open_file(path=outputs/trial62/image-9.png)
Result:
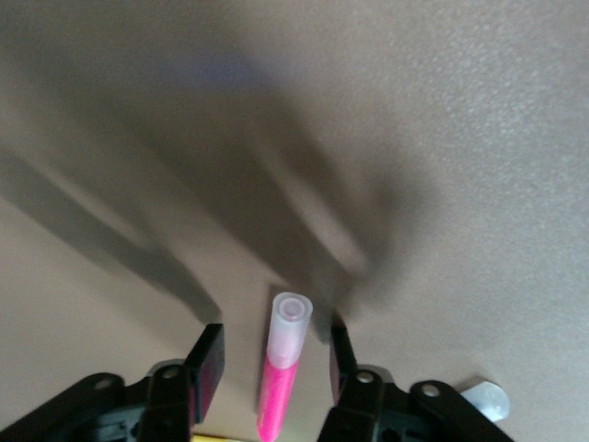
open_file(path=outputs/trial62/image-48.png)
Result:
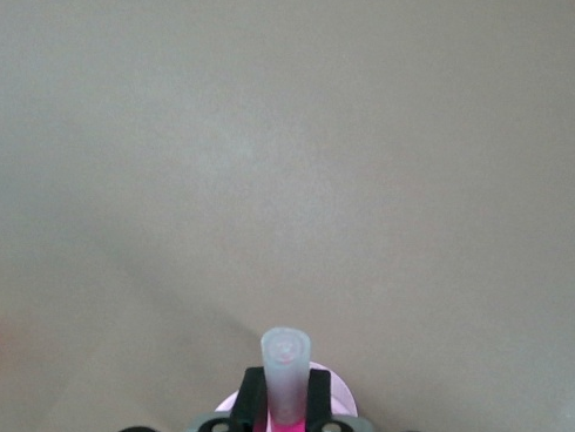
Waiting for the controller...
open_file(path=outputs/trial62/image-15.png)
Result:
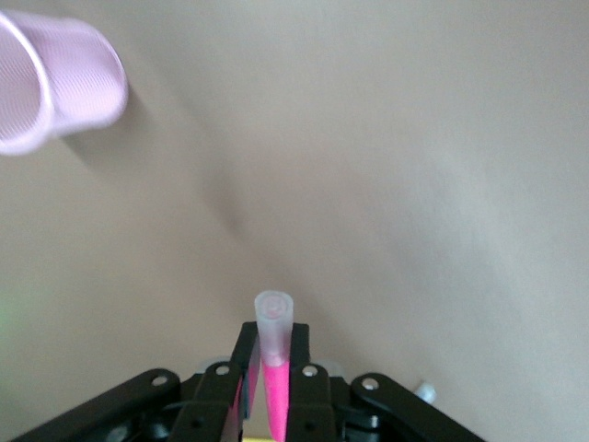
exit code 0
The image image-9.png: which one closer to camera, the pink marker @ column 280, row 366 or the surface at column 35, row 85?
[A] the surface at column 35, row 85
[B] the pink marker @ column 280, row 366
A
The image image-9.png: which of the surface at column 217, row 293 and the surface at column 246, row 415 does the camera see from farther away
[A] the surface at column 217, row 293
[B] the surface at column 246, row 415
B
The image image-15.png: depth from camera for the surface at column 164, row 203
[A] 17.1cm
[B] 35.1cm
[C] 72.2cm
B
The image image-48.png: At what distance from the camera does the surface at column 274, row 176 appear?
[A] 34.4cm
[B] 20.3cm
A
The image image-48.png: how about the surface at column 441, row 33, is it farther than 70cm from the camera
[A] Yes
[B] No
B
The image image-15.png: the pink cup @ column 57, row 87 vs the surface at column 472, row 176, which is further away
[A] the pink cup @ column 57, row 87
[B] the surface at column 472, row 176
B
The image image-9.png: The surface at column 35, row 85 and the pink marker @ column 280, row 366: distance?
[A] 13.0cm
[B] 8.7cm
A
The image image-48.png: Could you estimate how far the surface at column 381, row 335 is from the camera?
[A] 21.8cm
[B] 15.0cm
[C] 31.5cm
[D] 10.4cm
C
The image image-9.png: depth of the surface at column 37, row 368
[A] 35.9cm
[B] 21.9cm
B
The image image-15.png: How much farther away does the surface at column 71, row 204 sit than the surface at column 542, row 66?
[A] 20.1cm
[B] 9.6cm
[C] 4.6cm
B
